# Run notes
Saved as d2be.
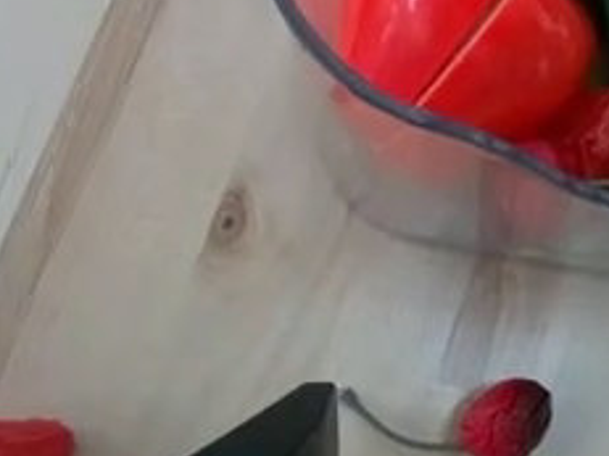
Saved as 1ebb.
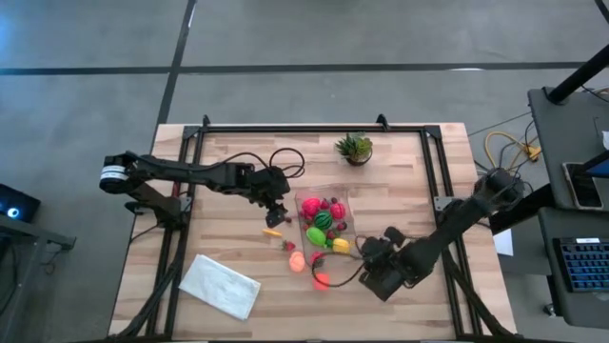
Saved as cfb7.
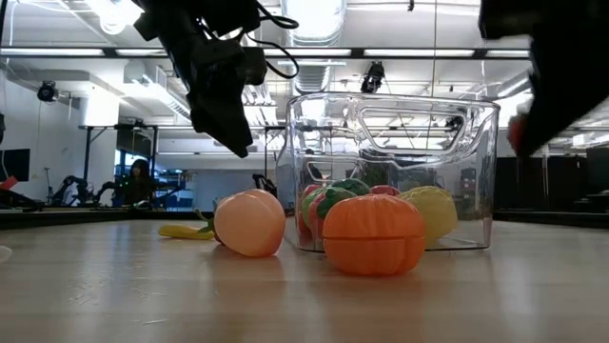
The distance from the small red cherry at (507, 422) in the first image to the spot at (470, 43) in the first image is eighty-five millimetres.
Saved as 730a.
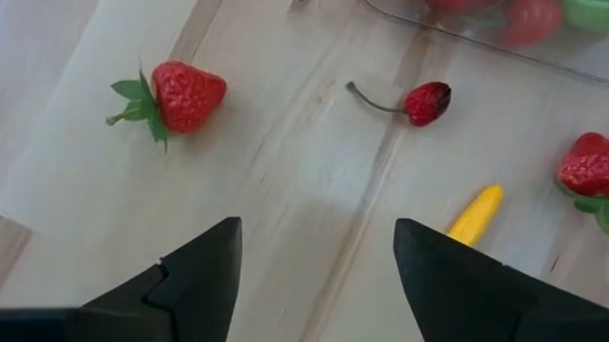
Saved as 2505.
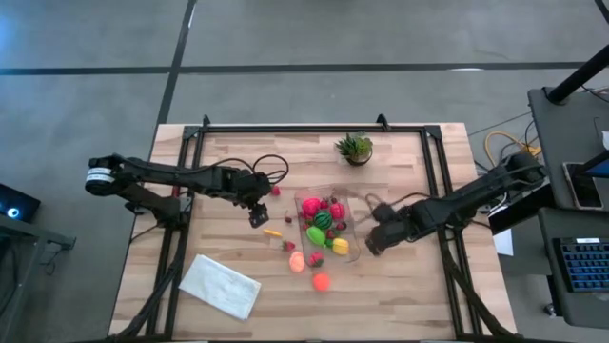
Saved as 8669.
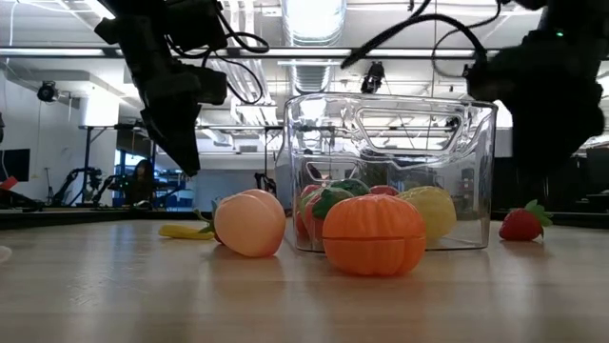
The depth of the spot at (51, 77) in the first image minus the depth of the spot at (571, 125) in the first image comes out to thirty-four millimetres.
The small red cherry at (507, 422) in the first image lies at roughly one hundred eighty-nine millimetres from the camera.
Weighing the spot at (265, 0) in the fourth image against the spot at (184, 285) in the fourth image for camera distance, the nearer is the spot at (184, 285) in the fourth image.
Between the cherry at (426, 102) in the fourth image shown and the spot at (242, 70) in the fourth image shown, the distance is ninety-one millimetres.
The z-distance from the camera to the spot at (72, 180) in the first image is two hundred nineteen millimetres.
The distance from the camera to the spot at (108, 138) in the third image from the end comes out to one hundred seventy-seven millimetres.
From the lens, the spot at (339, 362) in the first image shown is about two hundred nine millimetres away.
